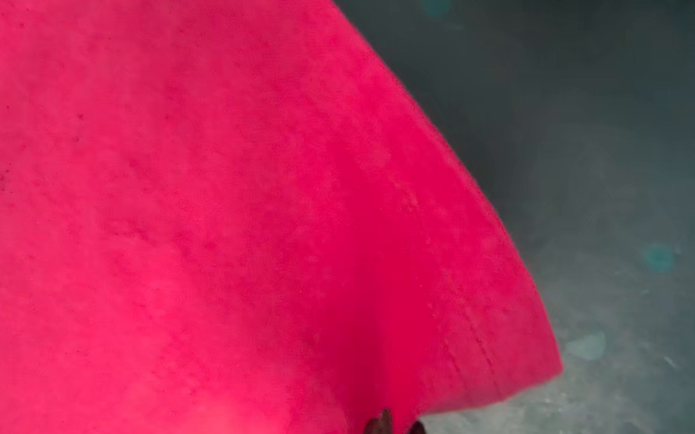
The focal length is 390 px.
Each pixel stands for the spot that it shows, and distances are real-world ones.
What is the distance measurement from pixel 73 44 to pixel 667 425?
212 mm

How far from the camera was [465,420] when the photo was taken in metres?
0.132

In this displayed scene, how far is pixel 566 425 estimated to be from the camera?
126mm

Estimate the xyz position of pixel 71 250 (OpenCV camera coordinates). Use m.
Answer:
(-0.078, 0.009, 0.117)

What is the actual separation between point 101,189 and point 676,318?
0.180 meters

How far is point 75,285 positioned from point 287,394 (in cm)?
6.7

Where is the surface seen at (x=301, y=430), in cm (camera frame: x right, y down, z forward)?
(-1.3, 5.6, 11.0)

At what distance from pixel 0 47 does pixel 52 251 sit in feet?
0.179

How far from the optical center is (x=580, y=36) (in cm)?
11.8

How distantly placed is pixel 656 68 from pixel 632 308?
0.071 metres

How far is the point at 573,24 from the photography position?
0.118 m

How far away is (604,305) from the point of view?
12.1 centimetres

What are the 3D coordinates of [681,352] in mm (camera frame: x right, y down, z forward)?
(109, 41, 118)

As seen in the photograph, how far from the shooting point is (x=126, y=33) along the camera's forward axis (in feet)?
0.376

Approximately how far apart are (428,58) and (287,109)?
0.163 ft

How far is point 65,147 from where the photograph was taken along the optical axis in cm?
11.7

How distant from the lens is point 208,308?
0.373 feet

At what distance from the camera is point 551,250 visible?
123 millimetres
